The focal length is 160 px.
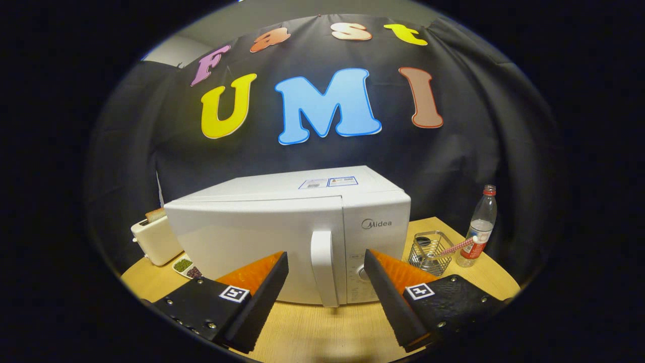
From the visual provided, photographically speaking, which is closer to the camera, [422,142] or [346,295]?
[346,295]

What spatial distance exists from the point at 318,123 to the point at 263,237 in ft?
1.523

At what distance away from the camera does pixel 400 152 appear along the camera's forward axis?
1.632 feet

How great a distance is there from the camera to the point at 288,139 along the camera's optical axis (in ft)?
1.757

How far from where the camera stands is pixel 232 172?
0.569 metres

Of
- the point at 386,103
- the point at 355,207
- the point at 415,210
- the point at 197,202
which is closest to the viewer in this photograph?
the point at 355,207

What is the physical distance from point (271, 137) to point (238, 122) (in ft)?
0.564

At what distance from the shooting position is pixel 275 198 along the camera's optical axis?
0.581 ft

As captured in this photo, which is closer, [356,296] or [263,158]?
[356,296]

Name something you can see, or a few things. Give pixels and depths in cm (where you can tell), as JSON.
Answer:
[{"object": "wooden table", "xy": [322, 327]}, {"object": "plastic bottle", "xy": [478, 227]}, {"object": "white microwave", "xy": [262, 227], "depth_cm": 16.3}, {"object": "white toaster", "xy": [155, 238]}, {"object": "round knob", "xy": [364, 273]}, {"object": "wire basket", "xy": [430, 252]}]

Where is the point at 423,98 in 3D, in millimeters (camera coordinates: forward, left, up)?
(428, -343, 365)

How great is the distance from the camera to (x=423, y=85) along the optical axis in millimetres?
411

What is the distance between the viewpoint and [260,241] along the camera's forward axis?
0.169 meters

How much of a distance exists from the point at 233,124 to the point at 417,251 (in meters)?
0.757

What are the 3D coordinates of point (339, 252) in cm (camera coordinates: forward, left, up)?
(16.9, -1.4, -8.1)

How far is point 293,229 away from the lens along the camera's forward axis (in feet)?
0.529

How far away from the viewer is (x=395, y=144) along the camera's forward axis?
1.622 ft

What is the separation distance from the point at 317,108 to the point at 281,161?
245 millimetres
